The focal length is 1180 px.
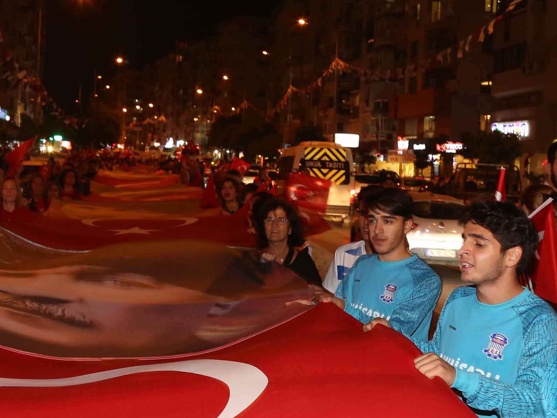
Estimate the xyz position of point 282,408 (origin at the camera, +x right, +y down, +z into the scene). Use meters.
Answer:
(0.02, 0.75, 4.45)

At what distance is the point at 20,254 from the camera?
334 inches

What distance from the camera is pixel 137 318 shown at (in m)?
6.56

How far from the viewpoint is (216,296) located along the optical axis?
278 inches

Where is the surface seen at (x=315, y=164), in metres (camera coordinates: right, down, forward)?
(0.90, -1.08, 29.69)

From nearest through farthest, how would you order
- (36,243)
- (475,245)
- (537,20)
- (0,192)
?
1. (475,245)
2. (36,243)
3. (0,192)
4. (537,20)

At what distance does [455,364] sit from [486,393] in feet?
1.64

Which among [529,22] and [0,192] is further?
[529,22]

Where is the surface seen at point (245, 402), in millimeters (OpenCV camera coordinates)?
(-126, 753, 4594)

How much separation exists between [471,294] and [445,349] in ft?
0.90

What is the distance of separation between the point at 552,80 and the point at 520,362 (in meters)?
53.5

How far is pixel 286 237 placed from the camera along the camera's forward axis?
8541mm

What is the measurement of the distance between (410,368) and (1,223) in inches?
283

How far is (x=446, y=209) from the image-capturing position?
58.2 feet

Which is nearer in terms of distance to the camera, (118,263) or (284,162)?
(118,263)

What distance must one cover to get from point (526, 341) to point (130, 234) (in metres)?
7.73

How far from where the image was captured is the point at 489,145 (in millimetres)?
56460

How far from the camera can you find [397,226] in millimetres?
6630

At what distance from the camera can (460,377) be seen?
4874 mm

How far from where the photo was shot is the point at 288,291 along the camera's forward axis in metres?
6.81

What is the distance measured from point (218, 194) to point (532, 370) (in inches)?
613

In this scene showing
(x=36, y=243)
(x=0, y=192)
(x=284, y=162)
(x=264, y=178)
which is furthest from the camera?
(x=284, y=162)

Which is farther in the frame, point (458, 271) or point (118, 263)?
point (458, 271)
